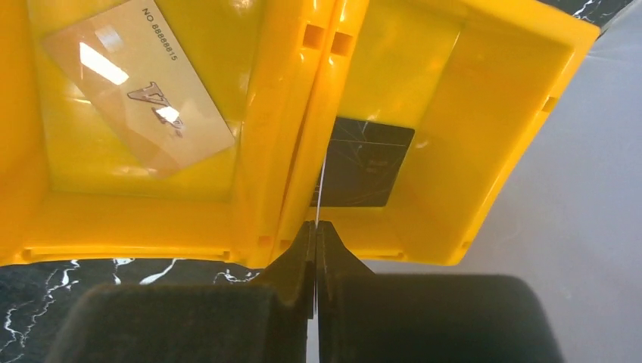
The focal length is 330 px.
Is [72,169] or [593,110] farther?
[593,110]

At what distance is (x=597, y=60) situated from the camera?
10.27 inches

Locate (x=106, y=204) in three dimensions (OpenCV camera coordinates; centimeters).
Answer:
(-12.3, 1.1, 18.7)

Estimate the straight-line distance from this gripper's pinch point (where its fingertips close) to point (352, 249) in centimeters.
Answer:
8.4

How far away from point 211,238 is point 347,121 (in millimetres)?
113

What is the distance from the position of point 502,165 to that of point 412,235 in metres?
0.08

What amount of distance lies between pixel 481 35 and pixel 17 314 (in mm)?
355

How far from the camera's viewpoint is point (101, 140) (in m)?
0.18

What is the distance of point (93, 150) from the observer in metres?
0.18

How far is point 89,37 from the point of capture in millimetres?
151

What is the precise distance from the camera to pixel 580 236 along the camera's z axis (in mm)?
207

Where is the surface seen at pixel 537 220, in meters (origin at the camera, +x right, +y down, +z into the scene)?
(0.152, 0.025, 0.228)

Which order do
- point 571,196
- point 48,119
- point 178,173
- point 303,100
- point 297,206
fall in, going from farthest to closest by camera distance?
point 571,196 > point 178,173 > point 48,119 > point 297,206 > point 303,100

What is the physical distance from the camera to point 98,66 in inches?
6.23

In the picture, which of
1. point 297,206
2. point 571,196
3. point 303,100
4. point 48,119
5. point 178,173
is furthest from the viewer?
point 571,196

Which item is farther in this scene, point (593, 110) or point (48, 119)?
point (593, 110)

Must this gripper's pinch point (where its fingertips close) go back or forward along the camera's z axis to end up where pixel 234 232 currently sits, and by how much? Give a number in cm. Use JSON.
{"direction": "forward", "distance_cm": 5.3}

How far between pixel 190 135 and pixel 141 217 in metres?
0.06

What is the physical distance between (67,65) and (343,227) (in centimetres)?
18.4

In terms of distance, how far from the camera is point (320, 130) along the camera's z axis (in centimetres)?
12.6

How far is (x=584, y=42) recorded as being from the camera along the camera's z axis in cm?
14.6

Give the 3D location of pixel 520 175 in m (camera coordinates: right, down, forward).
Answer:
(0.154, -0.007, 0.253)

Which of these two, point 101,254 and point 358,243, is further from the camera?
point 358,243

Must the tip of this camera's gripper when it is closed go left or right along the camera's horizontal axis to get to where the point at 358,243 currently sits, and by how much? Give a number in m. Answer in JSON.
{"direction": "right", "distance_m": 0.034}

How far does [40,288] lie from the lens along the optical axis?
0.720ft

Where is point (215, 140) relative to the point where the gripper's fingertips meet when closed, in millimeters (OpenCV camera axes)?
(-55, -44, 46)

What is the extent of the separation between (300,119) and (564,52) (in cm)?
12.8
